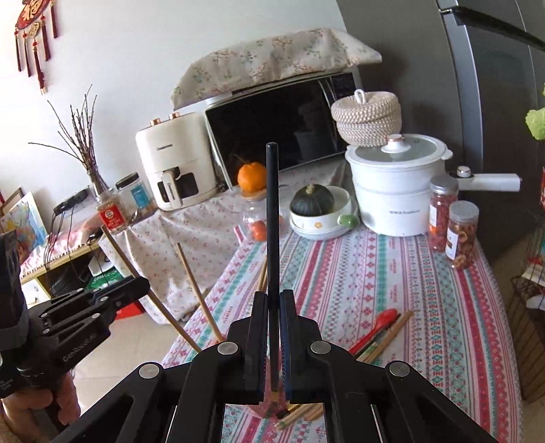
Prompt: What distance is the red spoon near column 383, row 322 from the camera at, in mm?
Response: I'd say 356 mm.

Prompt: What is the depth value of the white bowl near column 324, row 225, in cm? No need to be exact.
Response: The white bowl near column 324, row 225 sits about 56 cm away.

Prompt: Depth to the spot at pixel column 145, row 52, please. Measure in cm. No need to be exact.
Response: I'd say 73 cm.

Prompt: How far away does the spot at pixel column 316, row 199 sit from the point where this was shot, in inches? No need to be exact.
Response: Its depth is about 23 in.

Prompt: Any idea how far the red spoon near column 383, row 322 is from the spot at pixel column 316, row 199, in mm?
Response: Straight line: 322 mm.

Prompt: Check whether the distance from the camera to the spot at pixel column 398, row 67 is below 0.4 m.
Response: no

